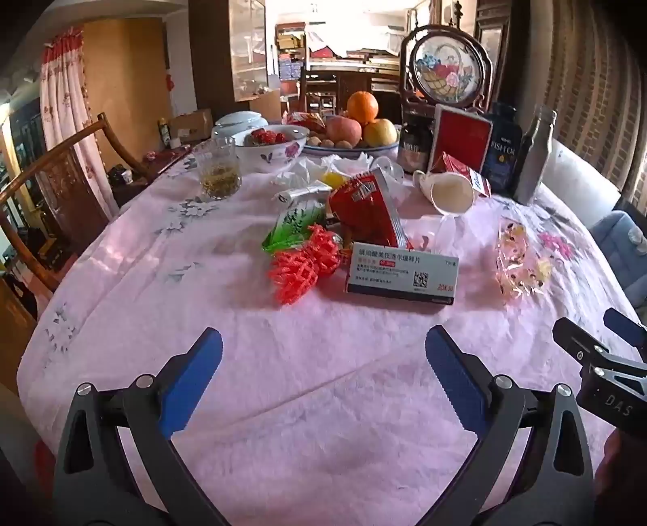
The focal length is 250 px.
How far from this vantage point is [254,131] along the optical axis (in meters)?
0.442

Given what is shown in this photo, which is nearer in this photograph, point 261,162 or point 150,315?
point 150,315

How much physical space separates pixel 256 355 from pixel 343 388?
0.236ft

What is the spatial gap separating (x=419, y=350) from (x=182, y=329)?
0.205 meters

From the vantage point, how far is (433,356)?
0.325 feet

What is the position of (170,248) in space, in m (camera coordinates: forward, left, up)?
(0.271, 0.193, 0.015)

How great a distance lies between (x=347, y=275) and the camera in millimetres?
219

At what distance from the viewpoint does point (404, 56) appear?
0.426m

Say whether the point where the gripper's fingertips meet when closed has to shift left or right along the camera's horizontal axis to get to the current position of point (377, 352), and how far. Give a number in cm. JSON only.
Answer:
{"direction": "right", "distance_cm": 4.2}

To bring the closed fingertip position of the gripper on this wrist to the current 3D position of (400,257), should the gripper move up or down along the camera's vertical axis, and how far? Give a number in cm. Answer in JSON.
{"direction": "up", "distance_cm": 3.7}

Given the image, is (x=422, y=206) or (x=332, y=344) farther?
(x=422, y=206)

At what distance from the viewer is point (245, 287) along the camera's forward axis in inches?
9.09

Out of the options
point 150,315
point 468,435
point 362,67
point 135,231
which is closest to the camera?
point 468,435

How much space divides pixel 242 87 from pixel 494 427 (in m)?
2.821

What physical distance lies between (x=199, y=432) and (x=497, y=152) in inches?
21.96

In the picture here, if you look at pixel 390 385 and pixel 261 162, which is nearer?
pixel 390 385

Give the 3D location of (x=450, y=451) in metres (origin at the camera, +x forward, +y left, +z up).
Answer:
(0.117, -0.087, -0.133)

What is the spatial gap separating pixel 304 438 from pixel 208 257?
0.209m

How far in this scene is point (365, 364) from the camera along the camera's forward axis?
0.177 metres

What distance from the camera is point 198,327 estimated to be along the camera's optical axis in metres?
0.195

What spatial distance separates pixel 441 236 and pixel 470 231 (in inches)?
3.63

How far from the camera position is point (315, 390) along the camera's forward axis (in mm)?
159

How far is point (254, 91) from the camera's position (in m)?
2.304

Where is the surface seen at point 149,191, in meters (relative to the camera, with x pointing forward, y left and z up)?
(0.350, 0.309, 0.122)

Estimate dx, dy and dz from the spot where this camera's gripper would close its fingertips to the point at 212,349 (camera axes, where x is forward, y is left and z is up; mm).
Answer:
(-38, 47, -3)

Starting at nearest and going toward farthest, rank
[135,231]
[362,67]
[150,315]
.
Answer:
[150,315] → [135,231] → [362,67]

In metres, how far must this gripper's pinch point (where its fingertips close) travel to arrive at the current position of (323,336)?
0.070
